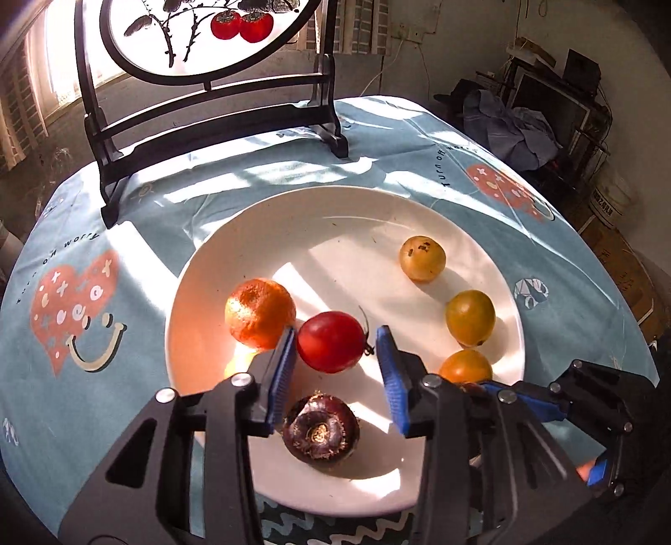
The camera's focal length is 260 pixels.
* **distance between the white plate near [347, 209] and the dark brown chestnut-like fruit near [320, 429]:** 19.0 cm
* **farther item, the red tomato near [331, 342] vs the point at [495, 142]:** The point at [495, 142]
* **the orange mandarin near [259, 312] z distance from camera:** 14.0 cm
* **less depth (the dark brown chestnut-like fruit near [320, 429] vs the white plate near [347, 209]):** The dark brown chestnut-like fruit
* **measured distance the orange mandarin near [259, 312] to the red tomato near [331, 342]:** 5.0 cm
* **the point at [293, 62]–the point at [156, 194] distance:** 80.3 cm
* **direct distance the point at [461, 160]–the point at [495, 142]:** 65.3 cm
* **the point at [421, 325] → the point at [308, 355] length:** 10.7 cm
